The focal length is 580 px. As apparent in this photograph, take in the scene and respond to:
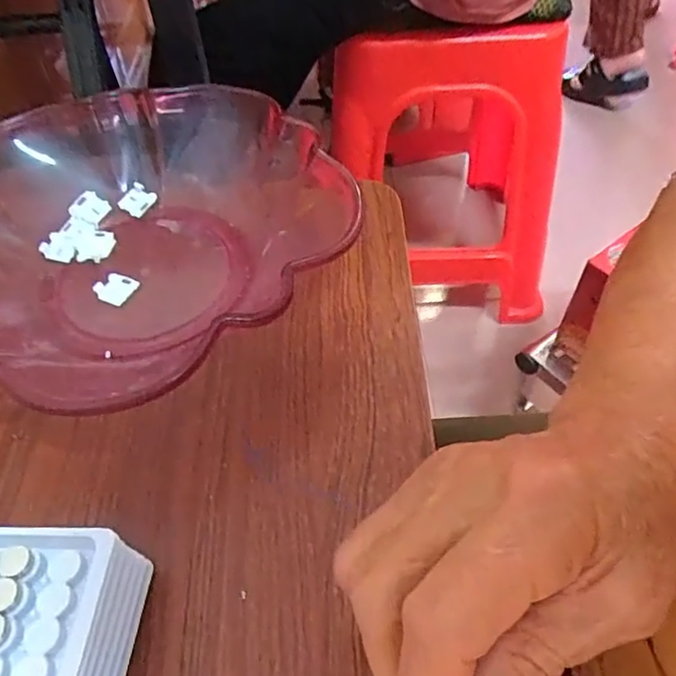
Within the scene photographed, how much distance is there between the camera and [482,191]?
1.314 metres

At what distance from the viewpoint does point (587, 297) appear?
25.23 inches

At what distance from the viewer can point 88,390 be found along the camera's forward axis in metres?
0.293

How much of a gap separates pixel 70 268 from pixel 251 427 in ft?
0.553

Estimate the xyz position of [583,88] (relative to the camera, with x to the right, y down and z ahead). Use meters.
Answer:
(0.630, -0.641, 1.490)

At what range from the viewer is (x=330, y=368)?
31.6 cm

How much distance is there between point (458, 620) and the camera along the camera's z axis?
139 millimetres

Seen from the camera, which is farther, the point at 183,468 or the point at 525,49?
the point at 525,49

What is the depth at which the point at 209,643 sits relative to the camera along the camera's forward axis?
22.9 cm

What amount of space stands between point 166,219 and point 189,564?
0.232 metres

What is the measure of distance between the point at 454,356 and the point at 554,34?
0.495m

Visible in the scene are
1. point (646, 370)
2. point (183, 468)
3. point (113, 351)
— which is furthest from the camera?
point (113, 351)

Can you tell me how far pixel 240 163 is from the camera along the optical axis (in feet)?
1.307

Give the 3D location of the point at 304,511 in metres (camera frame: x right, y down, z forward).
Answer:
(-0.015, 0.079, 0.264)

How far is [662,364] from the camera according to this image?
209 millimetres

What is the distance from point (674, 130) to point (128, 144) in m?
1.752

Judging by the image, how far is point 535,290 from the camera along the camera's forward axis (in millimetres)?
1002

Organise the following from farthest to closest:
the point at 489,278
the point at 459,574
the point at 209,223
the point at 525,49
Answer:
1. the point at 489,278
2. the point at 525,49
3. the point at 209,223
4. the point at 459,574

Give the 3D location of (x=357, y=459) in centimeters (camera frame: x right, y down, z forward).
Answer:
(0.9, 5.9, 28.1)

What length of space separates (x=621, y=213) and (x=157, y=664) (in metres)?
1.898

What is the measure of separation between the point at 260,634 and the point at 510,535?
0.134 meters

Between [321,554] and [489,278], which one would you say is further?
[489,278]

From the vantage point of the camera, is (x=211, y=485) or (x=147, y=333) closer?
(x=211, y=485)
